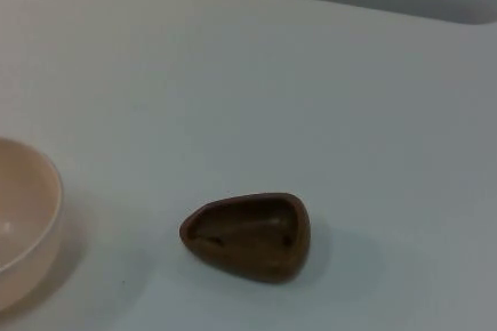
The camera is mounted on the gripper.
the cup length estimate:
9.4 centimetres
